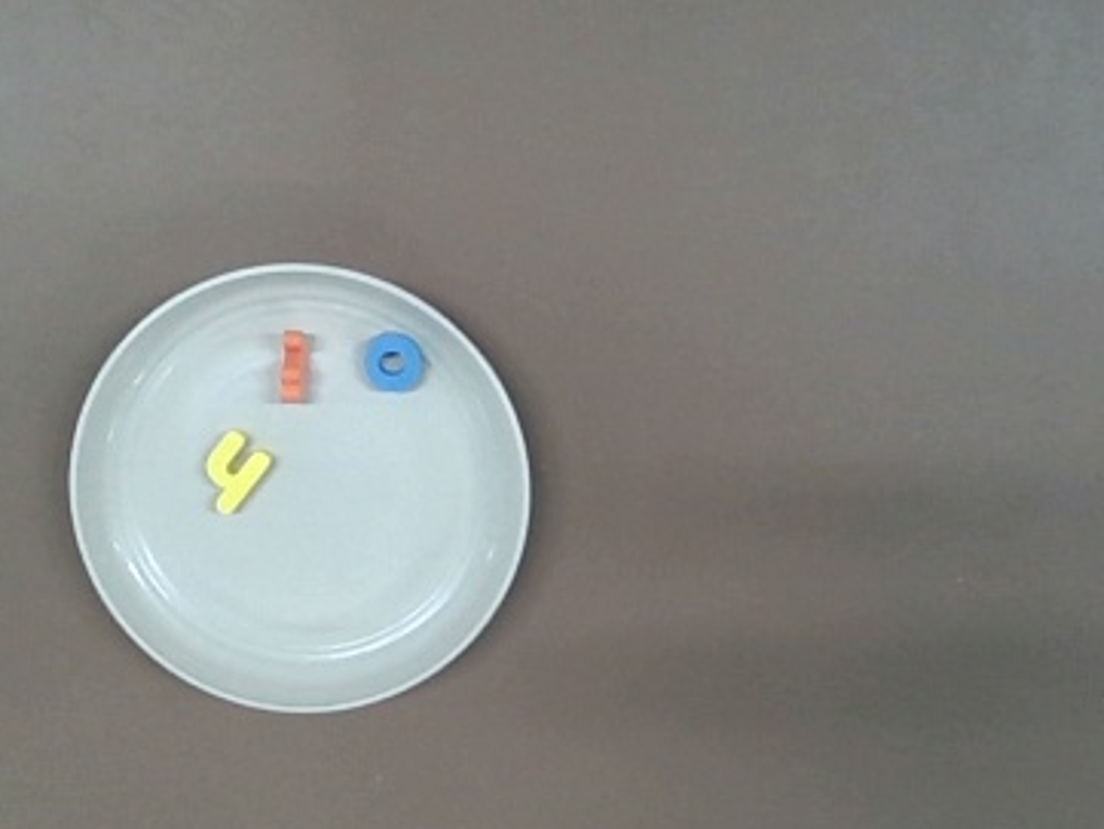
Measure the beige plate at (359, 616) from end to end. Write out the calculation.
Real span ≈ 20.0 cm
Opposite edges: (68, 487), (530, 487)
Span in pixels = 530 - 68 = 462 px
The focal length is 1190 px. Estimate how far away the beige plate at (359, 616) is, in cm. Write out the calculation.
Depth = focal length * real span / span in pixels = 1190 * 20.0 / 462 = 51.5 cm
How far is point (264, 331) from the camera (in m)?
0.511
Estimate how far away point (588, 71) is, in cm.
49.7
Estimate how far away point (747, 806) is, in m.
0.565
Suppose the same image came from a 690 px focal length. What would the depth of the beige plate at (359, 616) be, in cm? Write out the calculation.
Depth = focal length * real span / span in pixels = 690 * 20.0 / 462 = 29.9 cm
